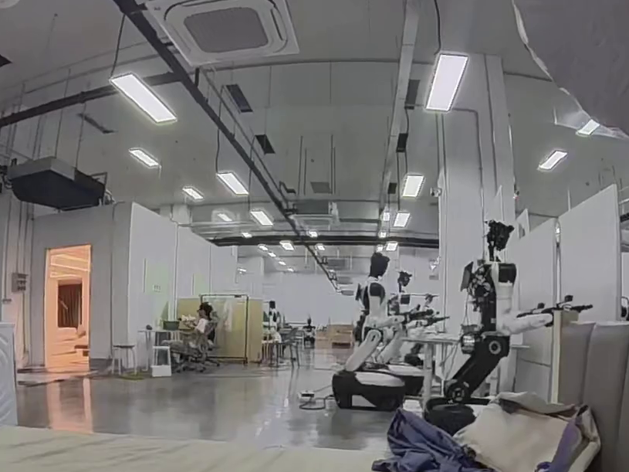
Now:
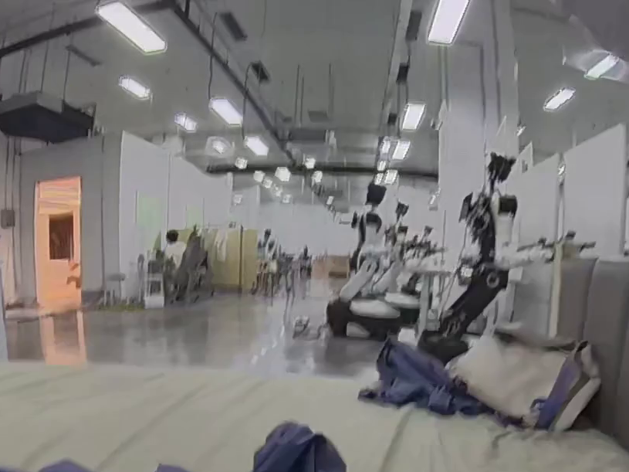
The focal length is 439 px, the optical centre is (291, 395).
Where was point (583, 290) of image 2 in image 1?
[581, 356]
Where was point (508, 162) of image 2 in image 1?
[506, 229]
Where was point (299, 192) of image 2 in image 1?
[302, 263]
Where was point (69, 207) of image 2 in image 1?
[79, 274]
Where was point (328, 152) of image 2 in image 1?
[330, 223]
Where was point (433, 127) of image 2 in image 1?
[432, 195]
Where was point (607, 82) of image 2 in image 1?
[599, 138]
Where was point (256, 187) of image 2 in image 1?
[260, 258]
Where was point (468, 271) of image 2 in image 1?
[471, 339]
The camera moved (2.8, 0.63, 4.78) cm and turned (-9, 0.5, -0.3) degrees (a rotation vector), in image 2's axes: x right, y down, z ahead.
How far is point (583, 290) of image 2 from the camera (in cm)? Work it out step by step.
Same point in image 1: (581, 356)
Lens distortion: too large to triangulate
Estimated depth ~ 80.3 cm
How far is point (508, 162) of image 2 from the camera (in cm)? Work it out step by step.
Same point in image 1: (506, 229)
Lens distortion: too large to triangulate
Estimated depth ~ 224.4 cm
